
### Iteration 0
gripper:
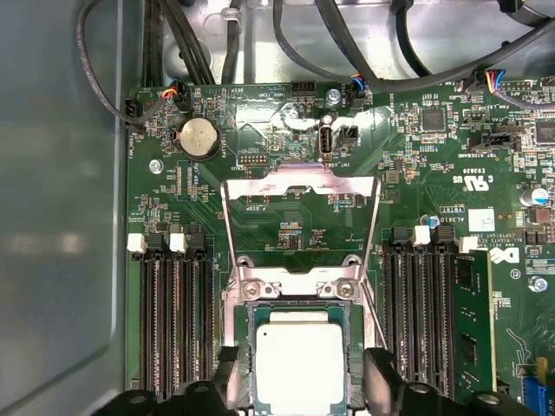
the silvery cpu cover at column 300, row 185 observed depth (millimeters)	179
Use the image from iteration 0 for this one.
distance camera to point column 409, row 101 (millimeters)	180
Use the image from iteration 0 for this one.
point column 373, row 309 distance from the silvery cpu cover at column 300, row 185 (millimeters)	73

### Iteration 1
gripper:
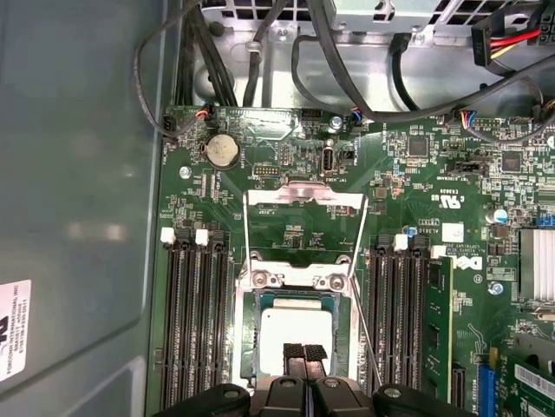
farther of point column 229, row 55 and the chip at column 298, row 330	point column 229, row 55
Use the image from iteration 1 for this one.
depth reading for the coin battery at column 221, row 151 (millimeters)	214
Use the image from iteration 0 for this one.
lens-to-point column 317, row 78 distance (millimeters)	193

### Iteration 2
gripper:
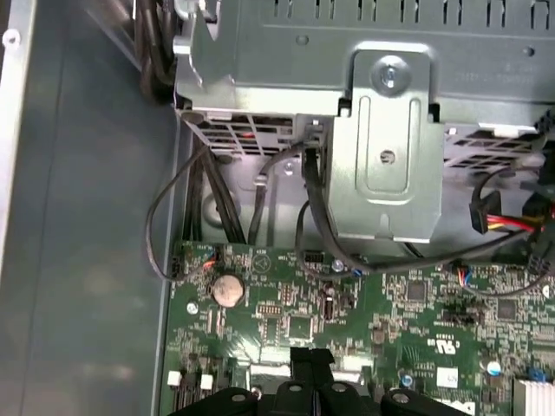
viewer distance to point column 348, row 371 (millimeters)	221
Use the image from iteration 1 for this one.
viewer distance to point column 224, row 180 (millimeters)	218
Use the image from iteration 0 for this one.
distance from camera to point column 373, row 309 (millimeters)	172
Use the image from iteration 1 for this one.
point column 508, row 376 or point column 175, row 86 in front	point column 508, row 376
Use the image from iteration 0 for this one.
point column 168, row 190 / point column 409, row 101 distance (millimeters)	136
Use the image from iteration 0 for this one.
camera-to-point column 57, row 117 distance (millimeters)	133
